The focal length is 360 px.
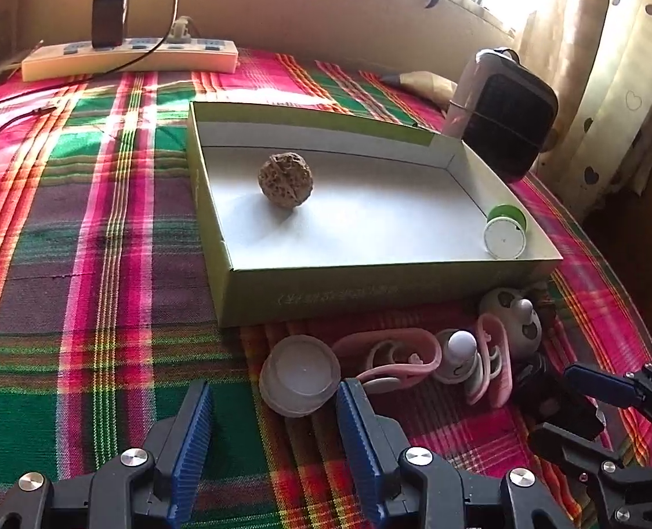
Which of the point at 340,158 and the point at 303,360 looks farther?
the point at 340,158

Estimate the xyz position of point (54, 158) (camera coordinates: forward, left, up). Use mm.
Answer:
(178, 174, 76)

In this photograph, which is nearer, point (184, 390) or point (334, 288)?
point (184, 390)

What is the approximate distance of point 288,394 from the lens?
11.4cm

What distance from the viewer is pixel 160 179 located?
7.55 inches

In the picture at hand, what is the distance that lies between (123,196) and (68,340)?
0.307 ft

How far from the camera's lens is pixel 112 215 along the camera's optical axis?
0.537 feet

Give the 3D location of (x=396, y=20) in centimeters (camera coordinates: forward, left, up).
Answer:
(52.9, -14.3, 44.0)

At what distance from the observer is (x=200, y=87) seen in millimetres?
300

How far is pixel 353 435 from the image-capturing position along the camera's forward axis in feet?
0.30

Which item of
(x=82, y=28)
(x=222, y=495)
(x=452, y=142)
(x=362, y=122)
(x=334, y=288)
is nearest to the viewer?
(x=222, y=495)

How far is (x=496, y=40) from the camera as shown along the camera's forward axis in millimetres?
587

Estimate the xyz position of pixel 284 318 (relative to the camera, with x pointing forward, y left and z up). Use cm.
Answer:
(15.0, 1.8, -2.3)

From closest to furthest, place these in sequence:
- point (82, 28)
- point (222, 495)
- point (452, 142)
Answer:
point (222, 495)
point (452, 142)
point (82, 28)

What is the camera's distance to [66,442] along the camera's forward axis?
8.7 cm

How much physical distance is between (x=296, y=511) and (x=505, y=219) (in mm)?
223

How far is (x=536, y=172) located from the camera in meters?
0.52

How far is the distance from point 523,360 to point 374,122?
196 mm

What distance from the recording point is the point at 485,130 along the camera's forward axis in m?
0.32

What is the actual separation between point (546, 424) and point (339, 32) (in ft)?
2.04

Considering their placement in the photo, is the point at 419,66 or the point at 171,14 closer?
the point at 171,14

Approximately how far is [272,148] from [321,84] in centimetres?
22.4

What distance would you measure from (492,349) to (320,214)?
122 mm
